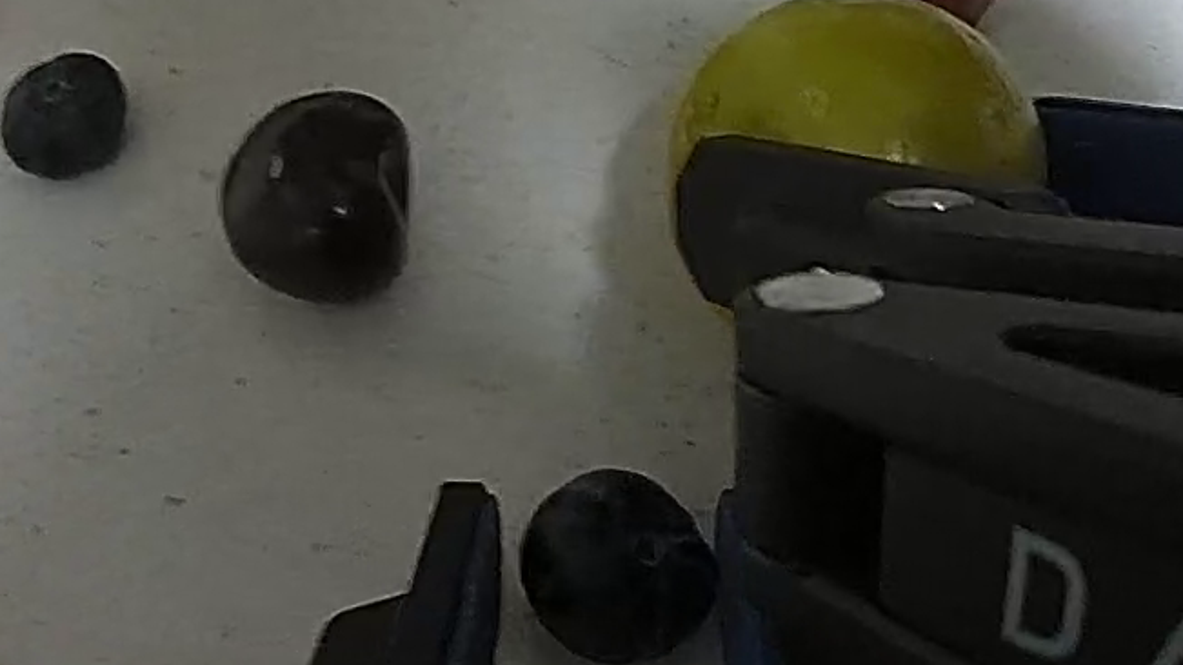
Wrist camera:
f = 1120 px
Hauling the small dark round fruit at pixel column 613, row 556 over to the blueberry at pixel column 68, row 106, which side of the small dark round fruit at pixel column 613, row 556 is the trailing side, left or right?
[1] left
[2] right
2
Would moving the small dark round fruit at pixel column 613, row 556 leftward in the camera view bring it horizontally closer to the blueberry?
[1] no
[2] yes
2
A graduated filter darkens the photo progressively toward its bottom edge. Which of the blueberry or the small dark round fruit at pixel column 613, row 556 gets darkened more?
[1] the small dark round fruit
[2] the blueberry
1
